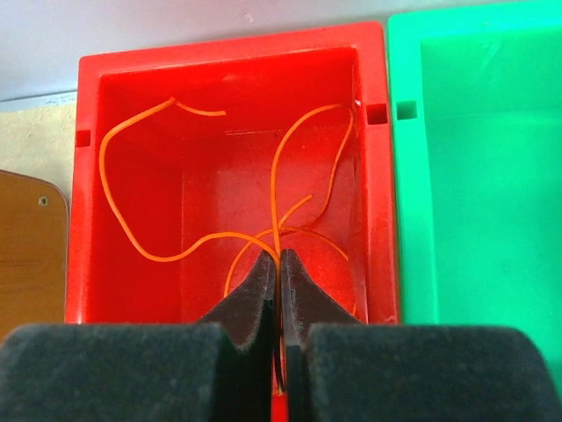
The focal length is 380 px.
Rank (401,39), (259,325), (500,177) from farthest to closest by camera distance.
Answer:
(500,177)
(401,39)
(259,325)

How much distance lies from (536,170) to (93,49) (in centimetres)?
23.6

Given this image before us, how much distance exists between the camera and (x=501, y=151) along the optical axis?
0.192m

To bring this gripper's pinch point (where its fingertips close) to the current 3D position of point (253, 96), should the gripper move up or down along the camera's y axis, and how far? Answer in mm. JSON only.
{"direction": "up", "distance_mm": 68}

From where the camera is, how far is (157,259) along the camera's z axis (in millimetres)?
176

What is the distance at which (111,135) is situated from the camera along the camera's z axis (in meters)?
0.152

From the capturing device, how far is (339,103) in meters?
0.176

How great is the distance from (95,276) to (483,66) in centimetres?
16.8

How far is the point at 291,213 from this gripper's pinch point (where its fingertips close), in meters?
0.059

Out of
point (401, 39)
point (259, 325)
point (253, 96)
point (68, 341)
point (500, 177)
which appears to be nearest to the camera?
point (68, 341)

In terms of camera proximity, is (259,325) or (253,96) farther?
(253,96)

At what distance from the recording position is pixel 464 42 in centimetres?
13.1

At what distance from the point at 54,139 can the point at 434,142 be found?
0.227 m

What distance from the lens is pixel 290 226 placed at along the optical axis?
0.674ft

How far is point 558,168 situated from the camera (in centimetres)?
18.8

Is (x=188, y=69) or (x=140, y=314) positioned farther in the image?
(x=140, y=314)

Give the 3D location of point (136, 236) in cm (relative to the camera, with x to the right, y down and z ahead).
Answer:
(-6.4, 1.1, 16.9)

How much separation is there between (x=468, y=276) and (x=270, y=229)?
4.05 inches

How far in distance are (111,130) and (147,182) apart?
3.4cm

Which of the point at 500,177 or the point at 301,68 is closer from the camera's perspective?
the point at 301,68

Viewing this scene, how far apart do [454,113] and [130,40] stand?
0.169 metres

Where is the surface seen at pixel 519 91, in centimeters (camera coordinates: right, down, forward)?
(10.6, -5.3, 16.9)

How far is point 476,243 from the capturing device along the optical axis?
0.190 m

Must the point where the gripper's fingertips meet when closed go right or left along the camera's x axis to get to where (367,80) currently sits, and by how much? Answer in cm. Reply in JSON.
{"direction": "right", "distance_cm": 3.1}

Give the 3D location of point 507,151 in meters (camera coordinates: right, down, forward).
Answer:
(0.114, -0.030, 0.192)

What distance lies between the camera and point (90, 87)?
5.86 inches

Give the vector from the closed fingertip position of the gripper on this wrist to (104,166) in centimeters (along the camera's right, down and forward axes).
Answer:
(-6.8, -3.5, 0.0)
